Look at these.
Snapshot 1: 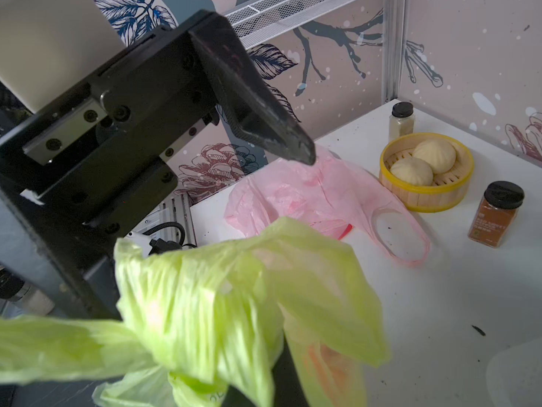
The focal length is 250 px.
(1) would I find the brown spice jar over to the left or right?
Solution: right
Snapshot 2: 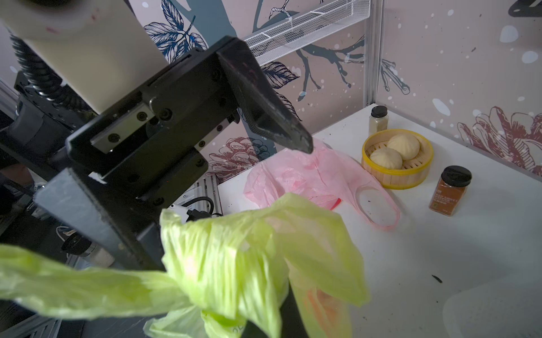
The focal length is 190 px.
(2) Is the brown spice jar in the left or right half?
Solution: right
